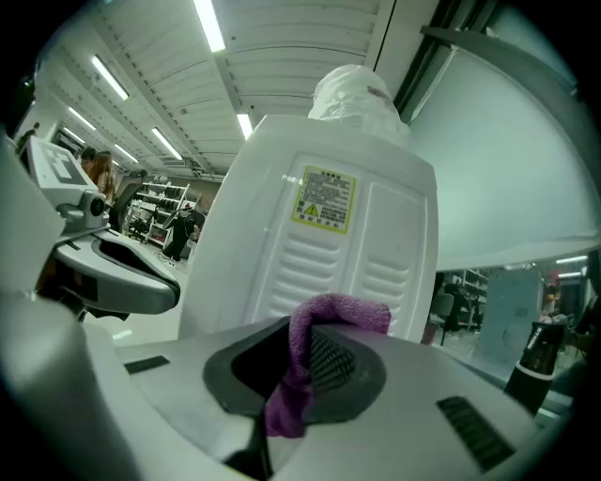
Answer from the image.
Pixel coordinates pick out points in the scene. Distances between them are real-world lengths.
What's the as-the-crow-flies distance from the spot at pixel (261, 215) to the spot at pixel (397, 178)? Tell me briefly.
Looks like 16.6 cm.
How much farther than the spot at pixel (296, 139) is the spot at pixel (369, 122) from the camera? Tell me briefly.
Close to 5.8 cm.
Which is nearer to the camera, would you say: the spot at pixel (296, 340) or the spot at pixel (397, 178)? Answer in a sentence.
The spot at pixel (296, 340) is nearer the lens.
